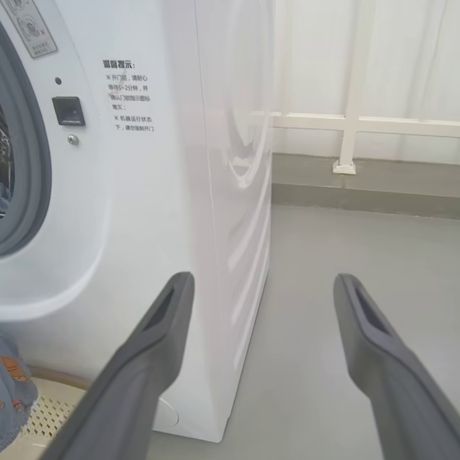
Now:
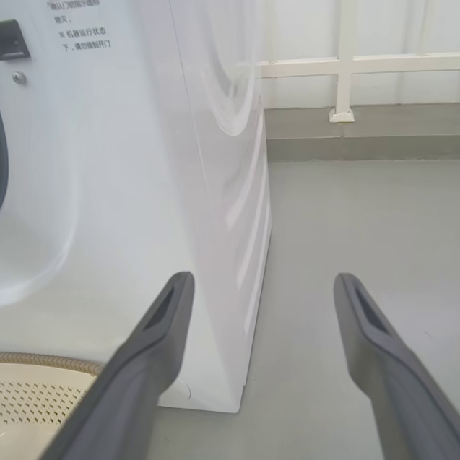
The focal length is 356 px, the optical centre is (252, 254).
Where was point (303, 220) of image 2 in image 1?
[300, 263]
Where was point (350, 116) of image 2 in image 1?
[352, 169]
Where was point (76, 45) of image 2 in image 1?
[126, 127]
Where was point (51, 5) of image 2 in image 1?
[111, 96]
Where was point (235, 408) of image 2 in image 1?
[218, 438]
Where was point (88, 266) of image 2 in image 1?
[104, 294]
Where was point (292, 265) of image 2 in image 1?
[286, 305]
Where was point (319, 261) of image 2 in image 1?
[311, 303]
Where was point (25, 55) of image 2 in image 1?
[81, 124]
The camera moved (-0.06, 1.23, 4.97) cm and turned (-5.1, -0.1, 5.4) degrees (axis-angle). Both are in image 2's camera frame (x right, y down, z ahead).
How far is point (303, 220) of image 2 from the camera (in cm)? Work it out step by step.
Same point in image 1: (300, 263)
Lens distortion: small
With the camera's turn undone = (300, 263) rotated by (5.1, 0.1, -5.4) degrees = (300, 227)
Disparity in y = 227 - 220 = 7 px, too small to triangulate
Estimated depth: about 85.6 cm
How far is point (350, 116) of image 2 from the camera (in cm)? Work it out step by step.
Same point in image 1: (352, 169)
Lens distortion: small
With the camera's turn undone = (352, 169) rotated by (5.1, 0.1, -5.4) degrees = (345, 125)
Disparity in y = 125 - 116 = 9 px, too small to triangulate
Estimated depth: about 111.6 cm
